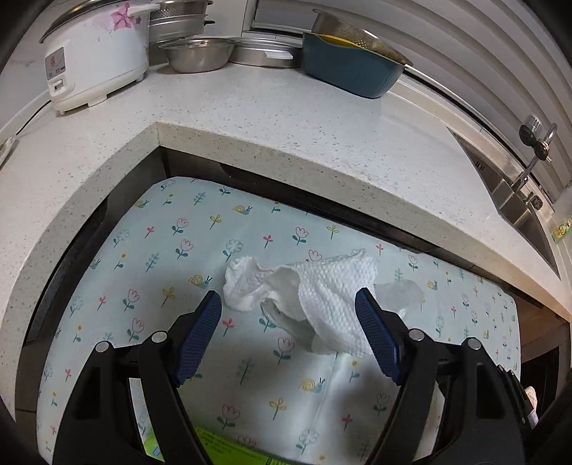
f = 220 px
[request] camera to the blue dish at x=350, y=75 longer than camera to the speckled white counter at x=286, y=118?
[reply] Yes
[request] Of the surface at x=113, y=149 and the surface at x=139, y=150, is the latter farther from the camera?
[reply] Yes
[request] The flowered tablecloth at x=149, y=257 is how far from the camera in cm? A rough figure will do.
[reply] The photo places the flowered tablecloth at x=149, y=257 at a depth of 20cm.
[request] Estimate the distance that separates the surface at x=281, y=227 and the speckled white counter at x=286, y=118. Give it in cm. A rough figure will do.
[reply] Measured in 3D, the distance from the surface at x=281, y=227 to the speckled white counter at x=286, y=118 is 14cm.
